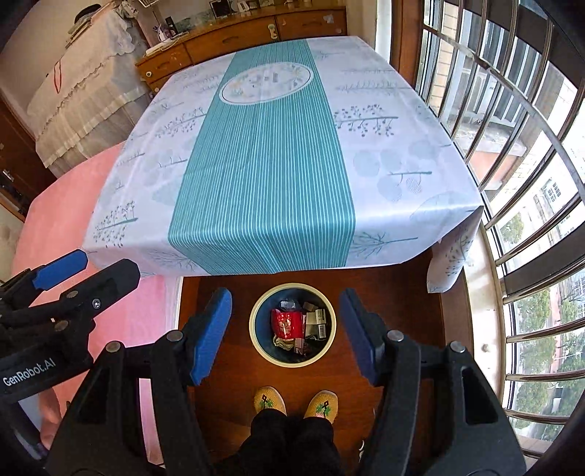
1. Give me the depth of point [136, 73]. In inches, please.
36.6 in
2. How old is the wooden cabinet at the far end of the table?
The photo can't tell me how old the cabinet is.
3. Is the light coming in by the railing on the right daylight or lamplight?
Daylight
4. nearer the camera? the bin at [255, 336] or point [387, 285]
The bin at [255, 336]
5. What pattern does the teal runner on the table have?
Striped
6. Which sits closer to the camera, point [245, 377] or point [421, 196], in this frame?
Point [421, 196]
